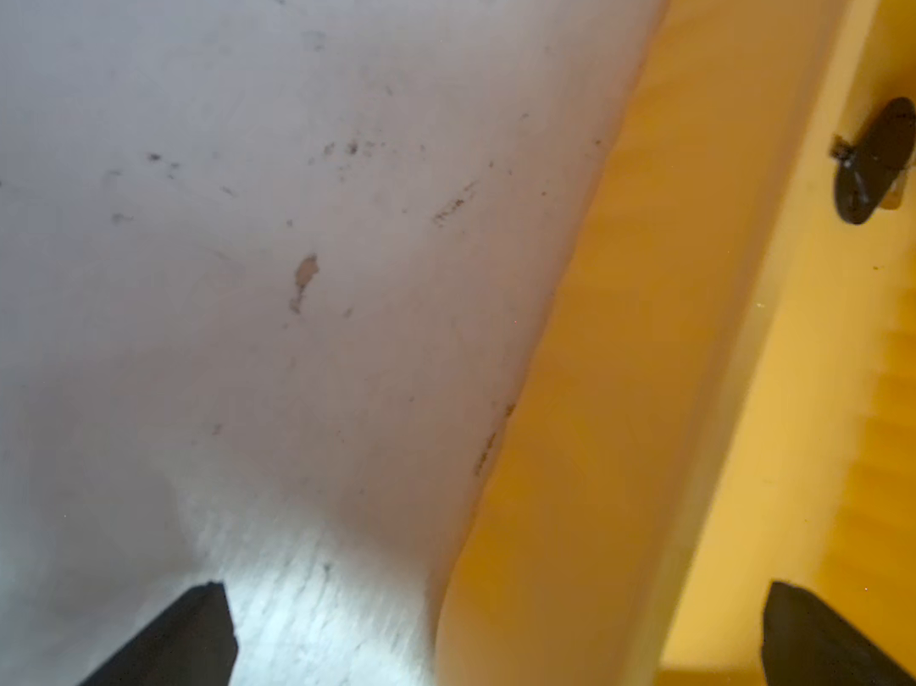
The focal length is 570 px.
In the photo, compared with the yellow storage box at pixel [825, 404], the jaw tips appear lower.
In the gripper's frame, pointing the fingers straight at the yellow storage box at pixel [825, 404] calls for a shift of 11.5 cm right and 3.1 cm down.
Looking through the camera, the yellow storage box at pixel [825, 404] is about 19.6 cm away.
